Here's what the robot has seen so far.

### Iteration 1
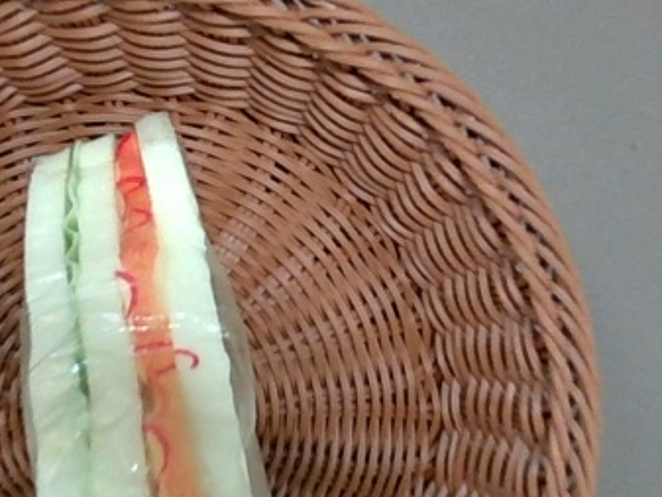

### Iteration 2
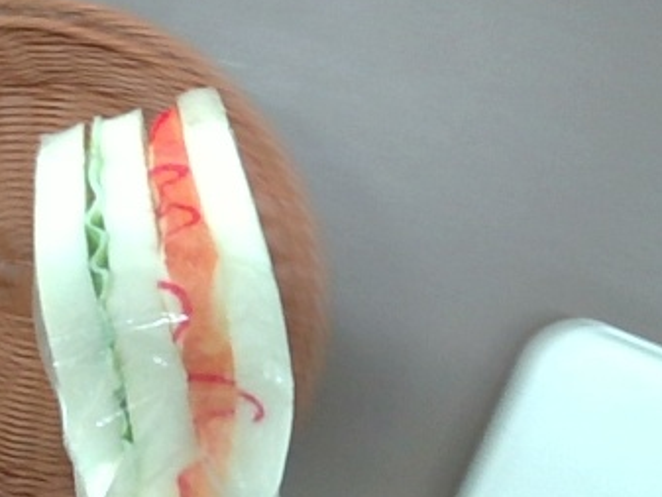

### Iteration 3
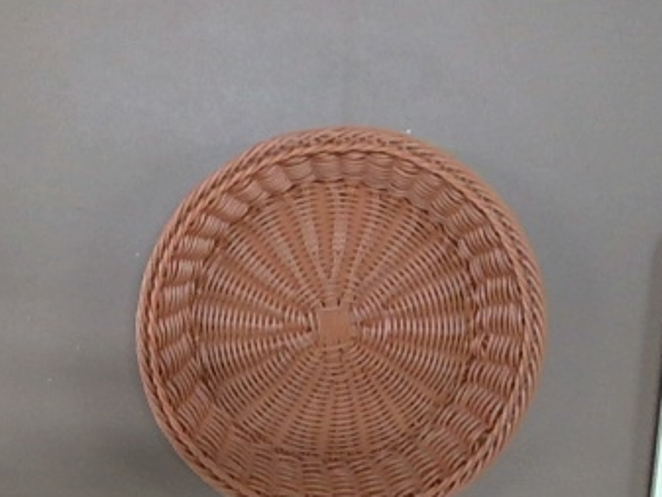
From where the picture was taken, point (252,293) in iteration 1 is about 10.3 inches away.
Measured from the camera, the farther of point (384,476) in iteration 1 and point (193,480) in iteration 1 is point (384,476) in iteration 1.
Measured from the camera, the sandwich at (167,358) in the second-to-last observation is 6.0 inches away.
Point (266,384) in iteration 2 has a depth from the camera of 5.9 inches.
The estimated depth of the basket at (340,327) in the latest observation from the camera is 23.3 inches.
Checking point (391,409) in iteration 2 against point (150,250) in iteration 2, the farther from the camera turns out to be point (391,409) in iteration 2.
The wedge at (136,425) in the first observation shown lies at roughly 6.4 inches from the camera.
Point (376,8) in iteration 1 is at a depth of 11.0 inches.
